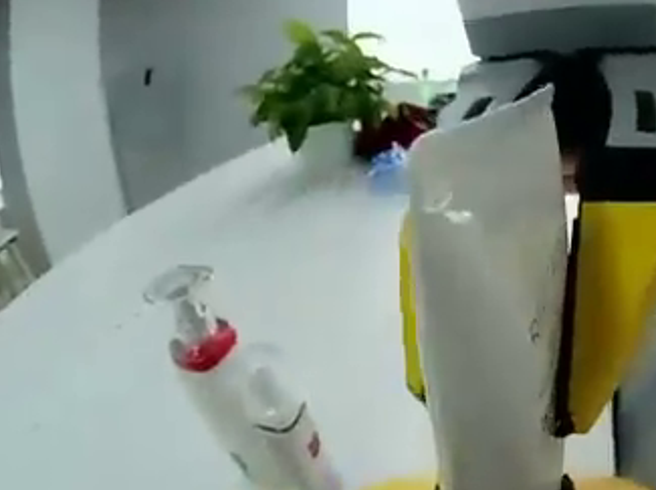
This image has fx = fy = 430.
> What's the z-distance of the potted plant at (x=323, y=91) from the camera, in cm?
Somewhere near 88.0 cm.
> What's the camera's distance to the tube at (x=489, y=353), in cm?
It's 6.5 cm away.
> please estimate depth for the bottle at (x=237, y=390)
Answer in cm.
Its depth is about 25.0 cm.
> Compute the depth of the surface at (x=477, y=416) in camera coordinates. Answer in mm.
That's 69 mm.
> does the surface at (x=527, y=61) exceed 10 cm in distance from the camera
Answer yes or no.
Yes.
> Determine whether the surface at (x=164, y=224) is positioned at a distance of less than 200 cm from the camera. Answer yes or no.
Yes.
